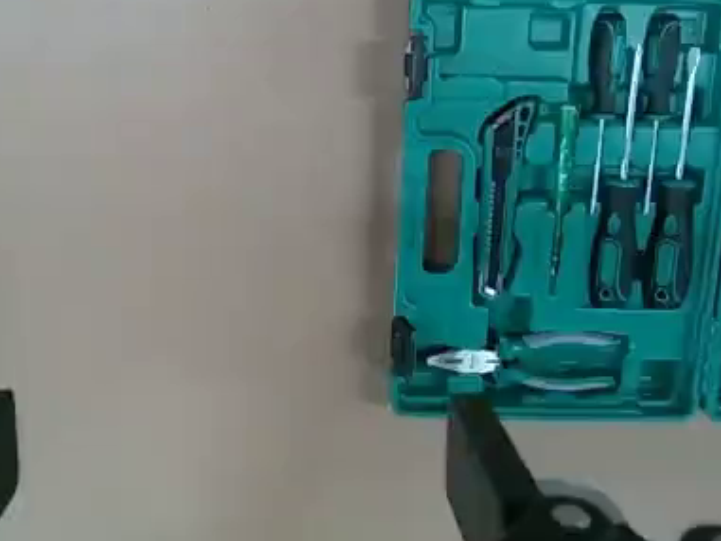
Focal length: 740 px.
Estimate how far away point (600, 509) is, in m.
0.098
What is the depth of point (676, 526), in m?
0.657
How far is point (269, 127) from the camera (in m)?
0.598
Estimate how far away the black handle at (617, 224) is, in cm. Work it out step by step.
True span ~ 10.4 cm
Endpoints: (610, 304), (622, 180)
Span in pixels = sqrt((622 - 610)**2 + (304 - 180)**2) = 125 px
Depth = focal length * true span / span in pixels = 740 * 10.4 / 125 = 61.6 cm
